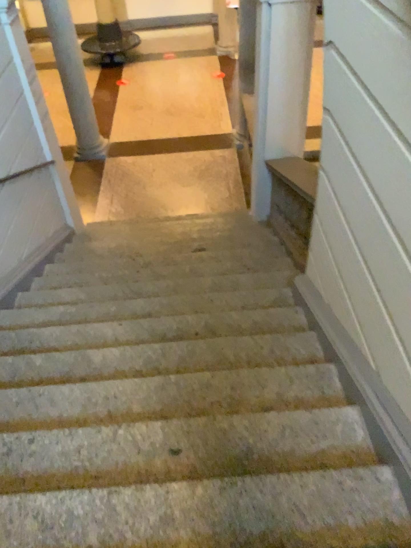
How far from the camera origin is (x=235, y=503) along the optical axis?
5.41 feet

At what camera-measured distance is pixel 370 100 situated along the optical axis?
182cm

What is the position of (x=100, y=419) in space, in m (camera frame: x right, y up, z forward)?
(-0.49, -0.72, 2.18)

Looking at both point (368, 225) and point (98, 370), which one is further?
point (98, 370)

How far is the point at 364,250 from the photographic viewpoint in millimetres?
2039

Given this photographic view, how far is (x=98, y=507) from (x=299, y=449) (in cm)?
83

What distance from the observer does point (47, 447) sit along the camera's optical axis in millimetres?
1996

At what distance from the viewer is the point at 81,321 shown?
3246 millimetres

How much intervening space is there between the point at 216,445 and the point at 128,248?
3.16 m

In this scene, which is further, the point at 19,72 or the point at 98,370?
the point at 19,72

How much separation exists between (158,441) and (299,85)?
366cm

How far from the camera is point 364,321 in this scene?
2.09 m

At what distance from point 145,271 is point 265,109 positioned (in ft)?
6.56

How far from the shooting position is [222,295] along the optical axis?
3.52 meters

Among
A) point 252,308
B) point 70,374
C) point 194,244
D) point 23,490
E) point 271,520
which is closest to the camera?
point 271,520

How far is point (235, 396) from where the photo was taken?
2.29m

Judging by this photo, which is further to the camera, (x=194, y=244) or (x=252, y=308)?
(x=194, y=244)

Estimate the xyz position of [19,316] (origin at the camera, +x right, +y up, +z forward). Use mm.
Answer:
(-1366, -358, 3387)

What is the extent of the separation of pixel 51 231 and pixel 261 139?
7.65ft

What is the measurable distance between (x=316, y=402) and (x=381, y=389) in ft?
1.15

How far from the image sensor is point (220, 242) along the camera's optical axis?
4.87 m

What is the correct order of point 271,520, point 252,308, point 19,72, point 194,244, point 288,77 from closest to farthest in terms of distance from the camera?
point 271,520
point 252,308
point 19,72
point 288,77
point 194,244

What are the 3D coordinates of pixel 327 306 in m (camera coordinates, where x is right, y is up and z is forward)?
(0.73, -0.22, 2.71)
